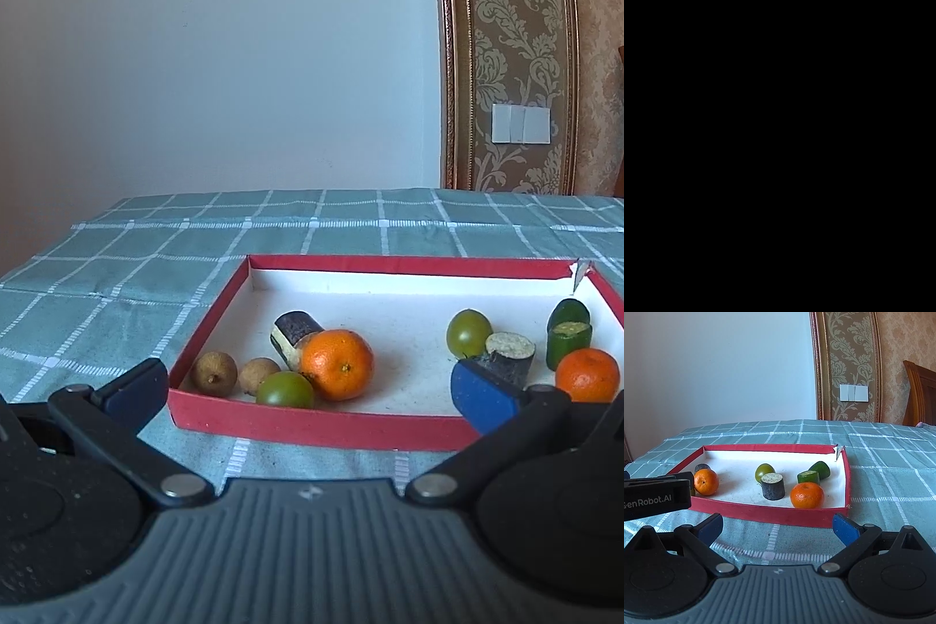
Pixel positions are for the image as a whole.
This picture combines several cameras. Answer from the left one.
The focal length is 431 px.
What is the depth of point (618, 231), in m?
0.502
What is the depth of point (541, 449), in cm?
7.3
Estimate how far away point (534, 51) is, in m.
0.816
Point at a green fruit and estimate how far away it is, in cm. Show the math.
Pixel: (286, 390)
Edges: (256, 387), (313, 391)
Apparent size = sqrt((313 - 256)^2 + (391 - 387)^2) = 57 px
Physical size ≈ 3.1 cm
Depth = focal length * physical size / apparent size = 431 * 3.1 / 57 = 23.4 cm
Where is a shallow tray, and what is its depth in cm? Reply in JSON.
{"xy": [312, 426], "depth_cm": 21.3}
